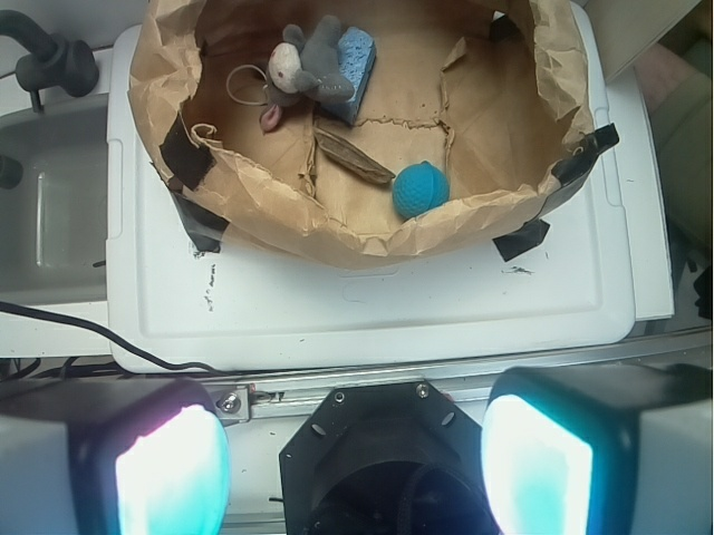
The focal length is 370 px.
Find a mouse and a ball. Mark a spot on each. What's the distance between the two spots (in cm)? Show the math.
Mouse: pixel (304, 61), depth ≈ 24.5 cm
Ball: pixel (421, 187), depth ≈ 24.7 cm
Gap across the image ≈ 11.7 cm
Depth gap = 24.7 - 24.5 = 0.2 cm
Distance = sqrt(gap across the image^2 + depth gap^2) = sqrt(11.7^2 + 0.2^2) = 11.7 cm
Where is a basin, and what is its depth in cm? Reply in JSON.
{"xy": [50, 212], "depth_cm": 34.6}
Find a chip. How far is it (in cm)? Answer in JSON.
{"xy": [354, 159], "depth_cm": 27.8}
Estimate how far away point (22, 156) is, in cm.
33.7
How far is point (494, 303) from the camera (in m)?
0.28
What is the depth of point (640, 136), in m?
0.28
